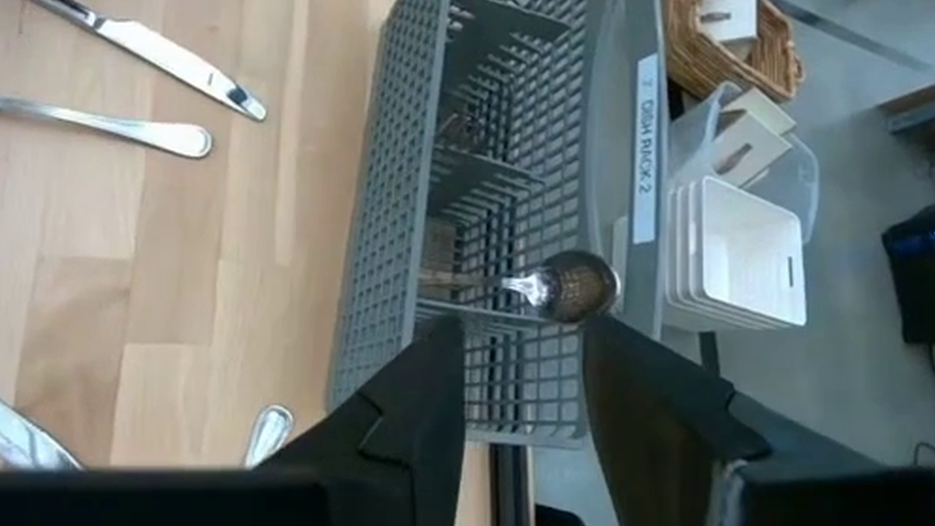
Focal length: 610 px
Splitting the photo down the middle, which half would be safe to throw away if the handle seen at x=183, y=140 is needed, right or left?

right

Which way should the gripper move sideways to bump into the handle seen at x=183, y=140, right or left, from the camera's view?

left

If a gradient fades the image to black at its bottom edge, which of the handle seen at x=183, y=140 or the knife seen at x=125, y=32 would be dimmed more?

the handle

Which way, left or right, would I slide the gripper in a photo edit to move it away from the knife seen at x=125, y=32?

right

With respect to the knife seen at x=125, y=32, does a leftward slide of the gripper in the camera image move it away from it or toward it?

toward it

